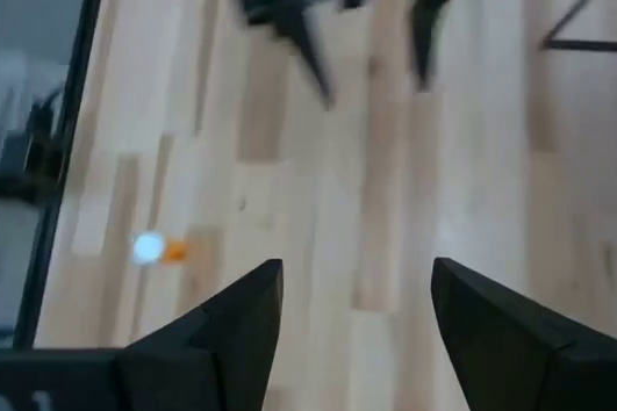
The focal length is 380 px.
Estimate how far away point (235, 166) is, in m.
0.406
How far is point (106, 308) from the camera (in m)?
0.381
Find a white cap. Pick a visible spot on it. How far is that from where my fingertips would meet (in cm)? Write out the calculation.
Where the fingertips would meet: pixel (361, 274), depth ≈ 10.9 cm
White cap: pixel (150, 244), depth ≈ 33.0 cm
Forward = object depth - fingertip depth = 33.0 - 10.9 = 22.1 cm
Right of the fingertips ≈ -16.4 cm
Down from the fingertips ≈ 1.1 cm
Total distance = √(forward² + right² + down²) = √(22.1² + (-16.4)² + 1.1²) = 27.5 cm
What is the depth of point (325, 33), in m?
0.433
